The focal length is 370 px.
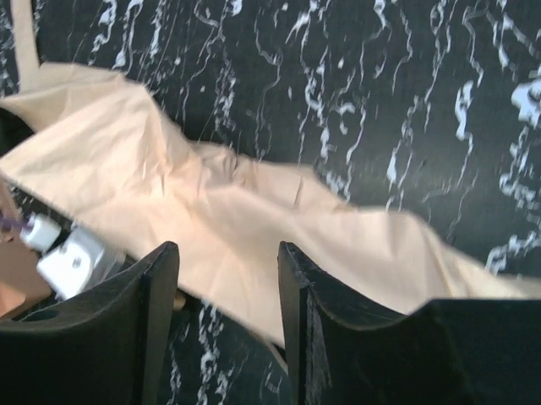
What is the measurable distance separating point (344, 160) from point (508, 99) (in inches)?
6.13

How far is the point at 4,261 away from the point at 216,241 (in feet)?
1.00

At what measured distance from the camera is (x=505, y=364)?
3.2cm

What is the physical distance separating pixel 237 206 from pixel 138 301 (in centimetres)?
17.8

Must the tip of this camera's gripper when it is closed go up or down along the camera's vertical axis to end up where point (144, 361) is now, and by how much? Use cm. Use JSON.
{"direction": "down", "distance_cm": 2.3}

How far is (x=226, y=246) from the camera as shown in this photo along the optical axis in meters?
0.30

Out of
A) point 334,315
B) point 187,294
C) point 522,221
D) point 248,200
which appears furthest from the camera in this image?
point 187,294

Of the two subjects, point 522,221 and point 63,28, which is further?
point 63,28

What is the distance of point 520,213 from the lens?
1.136 feet

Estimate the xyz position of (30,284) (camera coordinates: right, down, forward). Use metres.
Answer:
(-0.301, 0.104, 0.437)

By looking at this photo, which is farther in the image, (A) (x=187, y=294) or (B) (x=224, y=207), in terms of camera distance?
(A) (x=187, y=294)

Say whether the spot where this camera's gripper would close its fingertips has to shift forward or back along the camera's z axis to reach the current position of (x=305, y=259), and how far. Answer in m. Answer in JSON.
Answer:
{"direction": "back", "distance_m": 0.027}

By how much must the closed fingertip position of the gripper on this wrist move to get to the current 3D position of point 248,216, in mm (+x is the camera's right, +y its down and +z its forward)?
(1, -9, 117)

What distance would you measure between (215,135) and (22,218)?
0.30m

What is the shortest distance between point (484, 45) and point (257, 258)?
29.3 centimetres

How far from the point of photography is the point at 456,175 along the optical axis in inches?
14.12

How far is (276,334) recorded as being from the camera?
0.866 feet

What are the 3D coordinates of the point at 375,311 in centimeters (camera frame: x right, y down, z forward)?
(2.2, 2.3, 7.9)

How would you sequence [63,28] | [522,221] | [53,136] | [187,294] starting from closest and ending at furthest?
[53,136] < [522,221] < [187,294] < [63,28]

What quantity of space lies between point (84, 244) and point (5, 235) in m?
0.28

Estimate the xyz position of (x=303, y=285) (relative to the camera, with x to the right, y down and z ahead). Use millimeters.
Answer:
(8, 22, 95)

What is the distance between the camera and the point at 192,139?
42.2 cm

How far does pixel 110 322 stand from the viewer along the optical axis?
2.78 inches

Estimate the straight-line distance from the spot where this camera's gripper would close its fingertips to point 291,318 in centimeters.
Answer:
4.8

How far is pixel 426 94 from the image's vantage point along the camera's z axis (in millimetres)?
366

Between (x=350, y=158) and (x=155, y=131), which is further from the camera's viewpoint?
(x=350, y=158)

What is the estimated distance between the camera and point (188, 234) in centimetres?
31.1
